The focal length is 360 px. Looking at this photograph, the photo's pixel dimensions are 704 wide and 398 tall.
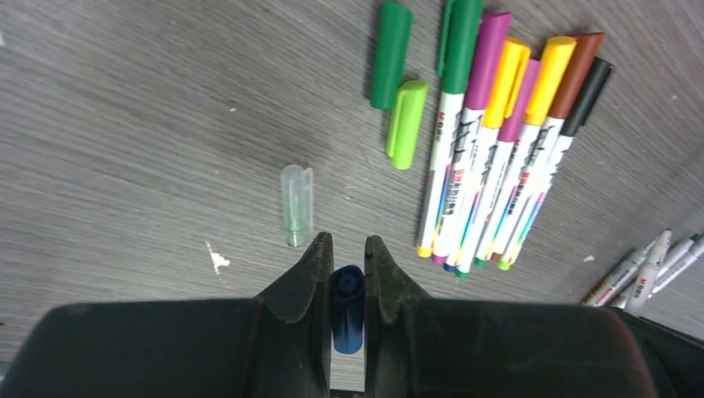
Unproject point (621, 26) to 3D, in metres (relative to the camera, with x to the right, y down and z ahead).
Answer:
(0.135, -0.087, 0.177)

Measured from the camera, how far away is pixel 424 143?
18.4cm

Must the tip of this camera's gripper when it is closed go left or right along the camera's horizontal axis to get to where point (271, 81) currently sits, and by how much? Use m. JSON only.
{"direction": "left", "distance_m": 0.031}

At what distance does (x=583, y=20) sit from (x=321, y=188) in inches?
5.91

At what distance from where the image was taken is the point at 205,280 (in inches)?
7.64

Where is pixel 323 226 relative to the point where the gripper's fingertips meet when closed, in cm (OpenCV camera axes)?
(-1.3, -0.4, 4.6)

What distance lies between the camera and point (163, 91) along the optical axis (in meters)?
0.139

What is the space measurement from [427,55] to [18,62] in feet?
0.504

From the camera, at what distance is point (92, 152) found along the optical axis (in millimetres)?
144

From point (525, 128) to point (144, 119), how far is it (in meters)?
0.179

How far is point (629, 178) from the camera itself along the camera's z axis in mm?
244

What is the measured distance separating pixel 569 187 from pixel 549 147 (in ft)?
0.186

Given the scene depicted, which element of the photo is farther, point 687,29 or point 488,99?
point 687,29

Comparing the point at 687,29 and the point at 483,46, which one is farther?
the point at 687,29

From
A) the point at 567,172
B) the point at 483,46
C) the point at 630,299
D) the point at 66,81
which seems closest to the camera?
the point at 66,81

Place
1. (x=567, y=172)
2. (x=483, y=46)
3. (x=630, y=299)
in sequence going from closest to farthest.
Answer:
(x=483, y=46) → (x=567, y=172) → (x=630, y=299)

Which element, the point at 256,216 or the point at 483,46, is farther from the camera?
the point at 256,216

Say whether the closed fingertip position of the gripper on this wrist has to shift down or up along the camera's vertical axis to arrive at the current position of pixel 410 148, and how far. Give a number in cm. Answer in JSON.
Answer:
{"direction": "up", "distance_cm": 4.3}

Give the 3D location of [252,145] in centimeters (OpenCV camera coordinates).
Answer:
(-4.4, -2.5, 16.0)

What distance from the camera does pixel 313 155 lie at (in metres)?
0.171

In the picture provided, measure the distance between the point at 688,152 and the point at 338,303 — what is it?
0.281 m

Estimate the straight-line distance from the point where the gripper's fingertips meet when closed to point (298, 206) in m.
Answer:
0.040

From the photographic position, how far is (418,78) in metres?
0.164

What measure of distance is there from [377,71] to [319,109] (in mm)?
30

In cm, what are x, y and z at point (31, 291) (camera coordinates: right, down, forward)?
(-15.3, 4.3, 16.9)

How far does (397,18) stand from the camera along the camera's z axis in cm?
13.6

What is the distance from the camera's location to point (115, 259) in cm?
17.3
